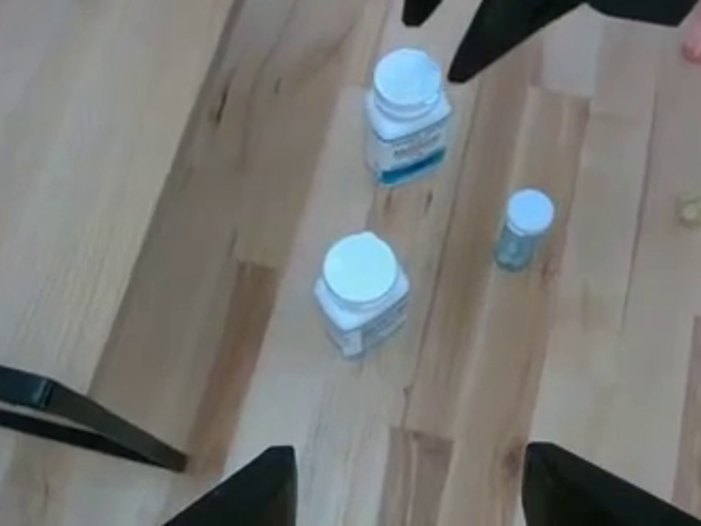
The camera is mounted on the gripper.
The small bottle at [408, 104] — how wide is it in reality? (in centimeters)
5.0 cm
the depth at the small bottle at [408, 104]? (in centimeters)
39.4 cm
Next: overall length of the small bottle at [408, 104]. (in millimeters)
85 mm
